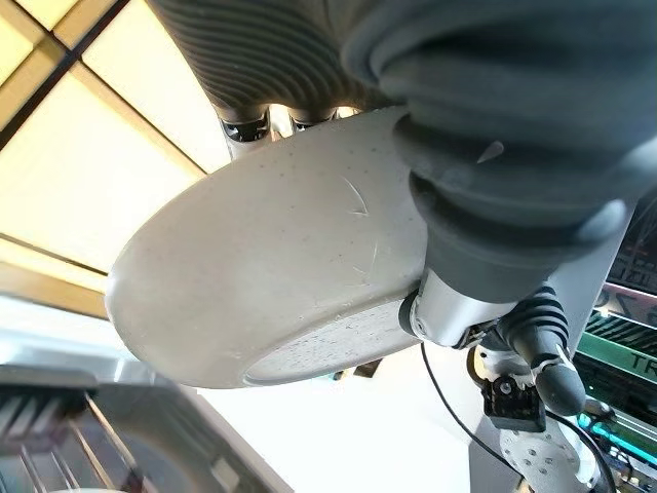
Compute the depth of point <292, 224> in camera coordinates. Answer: 0.076 m
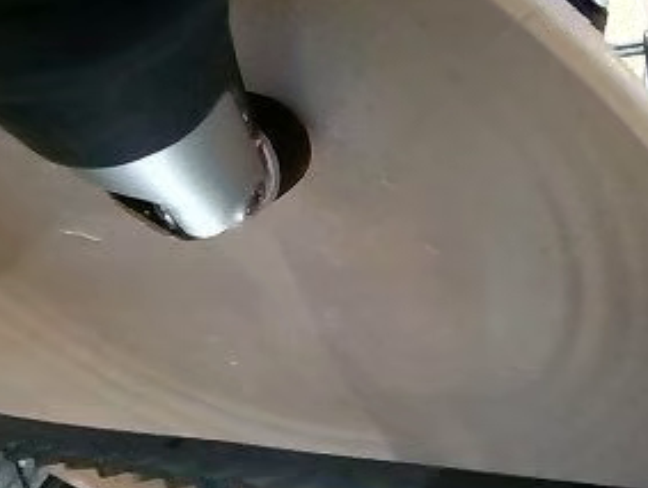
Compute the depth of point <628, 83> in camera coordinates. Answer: 0.079 m
